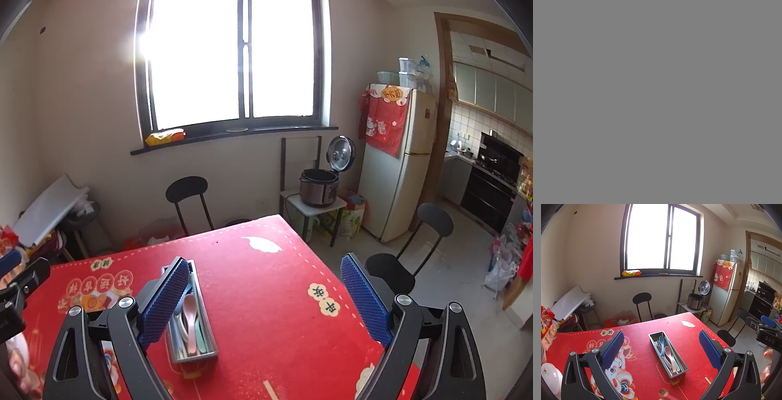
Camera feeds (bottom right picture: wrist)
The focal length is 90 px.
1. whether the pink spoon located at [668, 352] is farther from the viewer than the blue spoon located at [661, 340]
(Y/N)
N.
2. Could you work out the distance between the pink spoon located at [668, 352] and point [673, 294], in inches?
About 48.5 inches.
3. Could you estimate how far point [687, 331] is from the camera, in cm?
About 60.3 centimetres.
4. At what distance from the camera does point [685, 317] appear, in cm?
About 74.3 centimetres.
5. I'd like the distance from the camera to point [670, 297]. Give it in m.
About 1.563 metres.
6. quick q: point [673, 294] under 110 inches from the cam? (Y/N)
Y.
